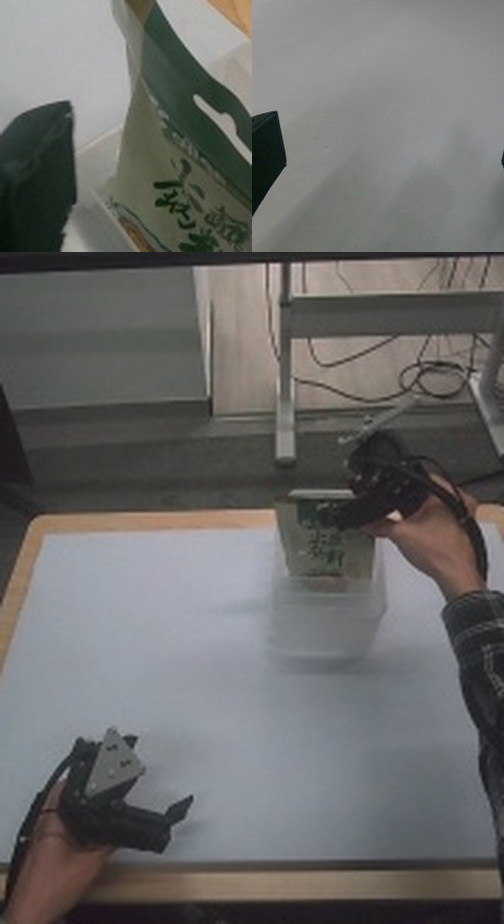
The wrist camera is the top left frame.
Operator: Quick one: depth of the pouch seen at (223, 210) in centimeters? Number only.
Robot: 16
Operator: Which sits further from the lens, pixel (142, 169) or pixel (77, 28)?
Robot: pixel (77, 28)
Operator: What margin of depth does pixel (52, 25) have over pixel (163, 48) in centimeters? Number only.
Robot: 22
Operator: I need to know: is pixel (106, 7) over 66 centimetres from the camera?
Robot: Nope
